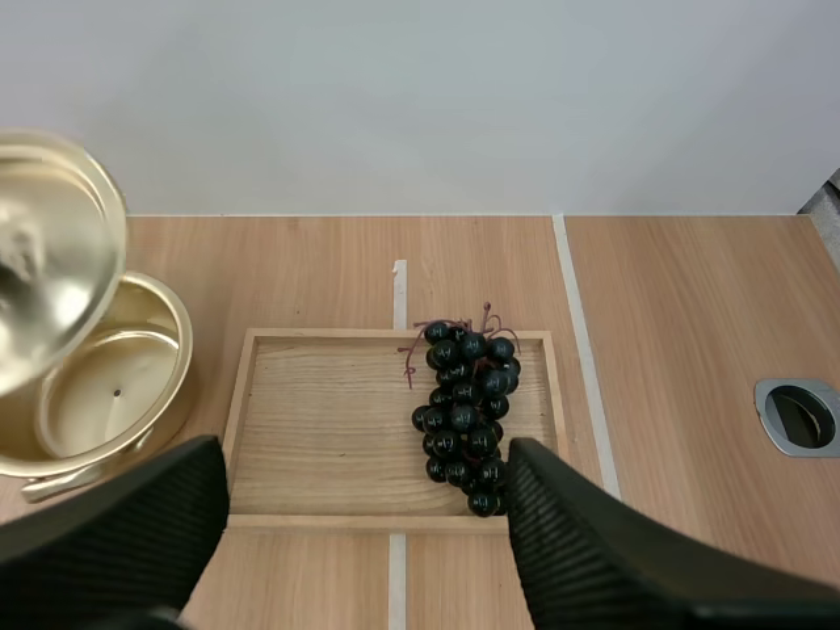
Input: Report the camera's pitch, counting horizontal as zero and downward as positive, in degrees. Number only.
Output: 59
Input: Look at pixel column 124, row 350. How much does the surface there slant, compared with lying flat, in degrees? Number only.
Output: 7
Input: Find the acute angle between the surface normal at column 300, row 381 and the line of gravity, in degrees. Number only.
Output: 0
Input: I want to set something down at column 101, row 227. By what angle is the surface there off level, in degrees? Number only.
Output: 17
